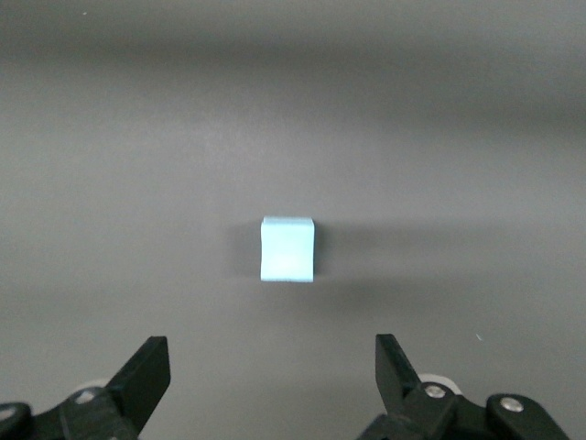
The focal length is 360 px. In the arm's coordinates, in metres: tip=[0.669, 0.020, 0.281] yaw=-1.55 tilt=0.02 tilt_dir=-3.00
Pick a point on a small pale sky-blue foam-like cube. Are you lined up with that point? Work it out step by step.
Small pale sky-blue foam-like cube: at (286, 236)
Where the gripper would land: (286, 259)
Gap right in the image ≈ 0.001 m
Gap up in the image ≈ 0.025 m
Image right, in the arm's axes = (cos(yaw), sin(yaw)) = (cos(-1.55), sin(-1.55)) = (0.021, -1.000)
Image up, in the arm's axes = (-sin(yaw), cos(yaw)) = (1.000, 0.021)
Move = gap right × image right + gap up × image up = 0.001 × (0.021, -1.000) + 0.025 × (1.000, 0.021) = (0.025, 0.000) m
Goal = tip + move = (0.669, 0.020) + (0.025, 0.000) = (0.694, 0.020) m
Length of the move = √(0.025² + 0.000²) = 0.025 m
Lined up (within 0.02 m)? 0.025 ≥ 0.02, so no
